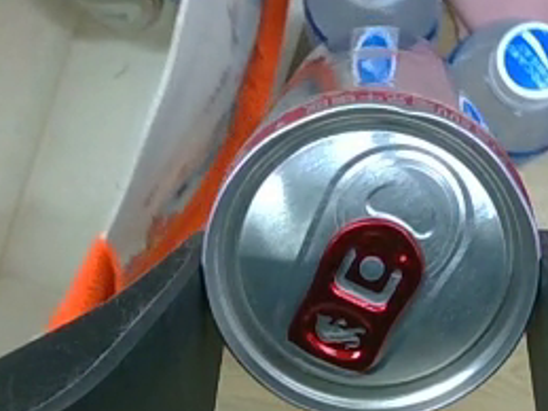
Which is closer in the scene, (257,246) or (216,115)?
(257,246)

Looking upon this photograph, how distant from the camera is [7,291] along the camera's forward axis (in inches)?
20.17

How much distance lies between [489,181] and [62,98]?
17.56 inches

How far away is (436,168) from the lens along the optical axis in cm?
12.3

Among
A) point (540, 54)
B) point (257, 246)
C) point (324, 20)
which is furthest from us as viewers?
point (324, 20)

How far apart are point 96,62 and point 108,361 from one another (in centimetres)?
45.9

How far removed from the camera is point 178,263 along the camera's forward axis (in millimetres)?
131

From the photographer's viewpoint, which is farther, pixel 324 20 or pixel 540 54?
pixel 324 20

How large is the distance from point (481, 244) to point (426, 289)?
0.036 feet

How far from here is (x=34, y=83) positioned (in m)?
0.515

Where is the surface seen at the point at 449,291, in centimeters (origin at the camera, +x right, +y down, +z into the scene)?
(2.7, 1.3, 12.7)

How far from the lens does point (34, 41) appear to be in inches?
19.94

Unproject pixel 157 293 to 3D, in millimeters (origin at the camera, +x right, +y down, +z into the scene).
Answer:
(-15, 12, 118)

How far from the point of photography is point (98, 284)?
270mm

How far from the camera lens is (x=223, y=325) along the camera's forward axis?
0.132 meters

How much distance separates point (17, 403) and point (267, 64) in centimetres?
32.8

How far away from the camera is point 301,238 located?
12.8cm

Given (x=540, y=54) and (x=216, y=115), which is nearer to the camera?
(x=540, y=54)

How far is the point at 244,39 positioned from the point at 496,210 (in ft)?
0.848

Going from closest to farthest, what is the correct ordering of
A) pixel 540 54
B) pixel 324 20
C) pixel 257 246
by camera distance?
pixel 257 246 < pixel 540 54 < pixel 324 20

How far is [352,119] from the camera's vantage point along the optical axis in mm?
123

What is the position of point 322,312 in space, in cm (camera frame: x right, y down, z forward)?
(0.8, 1.6, 12.8)

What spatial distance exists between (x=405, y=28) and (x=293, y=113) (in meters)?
0.231
